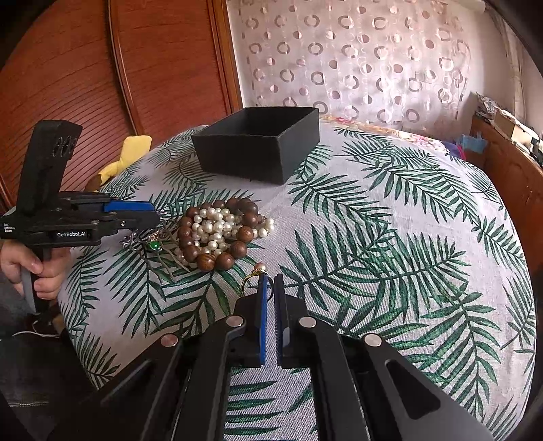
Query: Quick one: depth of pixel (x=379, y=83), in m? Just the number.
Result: 1.383
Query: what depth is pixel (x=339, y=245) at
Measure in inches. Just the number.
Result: 6.2
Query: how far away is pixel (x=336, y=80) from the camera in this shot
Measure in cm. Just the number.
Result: 155.9
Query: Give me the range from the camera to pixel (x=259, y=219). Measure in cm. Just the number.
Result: 17.7
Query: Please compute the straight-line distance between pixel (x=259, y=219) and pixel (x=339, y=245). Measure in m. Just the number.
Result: 0.069
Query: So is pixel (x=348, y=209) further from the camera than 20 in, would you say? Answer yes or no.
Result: No.
